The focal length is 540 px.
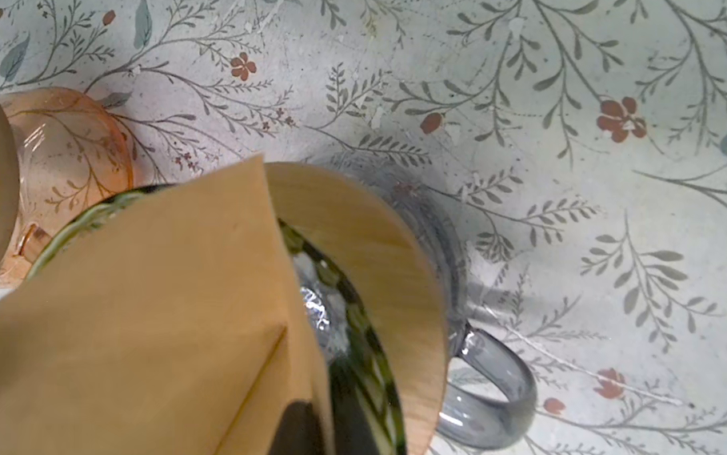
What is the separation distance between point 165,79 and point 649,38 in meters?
0.237

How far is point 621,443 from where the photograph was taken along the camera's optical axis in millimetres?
254

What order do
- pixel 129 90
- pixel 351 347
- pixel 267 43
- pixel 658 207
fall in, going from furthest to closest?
pixel 129 90 > pixel 267 43 > pixel 658 207 > pixel 351 347

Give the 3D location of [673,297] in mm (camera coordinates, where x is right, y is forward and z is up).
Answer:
(126, 241, -24)

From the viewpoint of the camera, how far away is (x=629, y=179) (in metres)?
0.237

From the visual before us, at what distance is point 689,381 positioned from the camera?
9.62 inches

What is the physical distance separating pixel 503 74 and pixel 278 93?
11.0 centimetres

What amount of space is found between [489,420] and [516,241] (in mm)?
91

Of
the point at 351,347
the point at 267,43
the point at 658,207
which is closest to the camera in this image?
the point at 351,347

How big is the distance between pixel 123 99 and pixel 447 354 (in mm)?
230

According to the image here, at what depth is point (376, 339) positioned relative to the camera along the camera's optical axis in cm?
10.6

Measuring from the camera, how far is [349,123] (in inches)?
10.31

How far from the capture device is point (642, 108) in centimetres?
23.2

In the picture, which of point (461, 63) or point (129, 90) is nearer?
point (461, 63)

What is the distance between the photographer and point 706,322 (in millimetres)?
239

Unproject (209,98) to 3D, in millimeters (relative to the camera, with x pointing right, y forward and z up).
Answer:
(-84, 278, 66)

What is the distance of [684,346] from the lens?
0.243m

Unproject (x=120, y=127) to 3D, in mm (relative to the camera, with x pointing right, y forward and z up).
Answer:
(-139, 292, 53)

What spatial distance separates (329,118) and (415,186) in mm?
53

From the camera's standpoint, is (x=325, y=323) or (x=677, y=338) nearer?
(x=325, y=323)

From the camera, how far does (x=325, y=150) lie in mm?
267

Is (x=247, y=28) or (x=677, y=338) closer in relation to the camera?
(x=677, y=338)

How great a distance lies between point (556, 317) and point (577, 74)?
0.327ft
